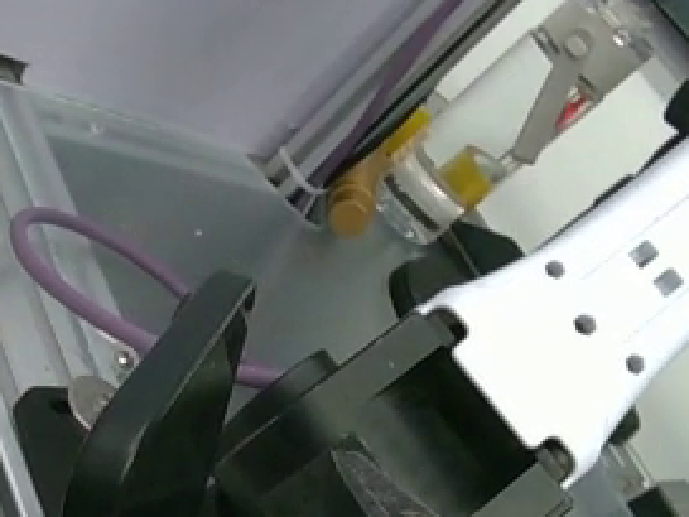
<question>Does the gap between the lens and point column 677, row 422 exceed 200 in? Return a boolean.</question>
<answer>false</answer>
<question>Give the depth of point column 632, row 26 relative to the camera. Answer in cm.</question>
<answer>Looks like 68.0 cm.</answer>
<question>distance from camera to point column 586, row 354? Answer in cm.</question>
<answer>Maybe 28.7 cm.</answer>
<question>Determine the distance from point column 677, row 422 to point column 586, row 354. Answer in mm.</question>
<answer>Approximately 2064 mm.</answer>
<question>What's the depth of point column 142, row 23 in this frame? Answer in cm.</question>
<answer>It's roughly 52.5 cm from the lens.</answer>
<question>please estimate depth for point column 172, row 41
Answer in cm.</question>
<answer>Depth: 54.9 cm.</answer>
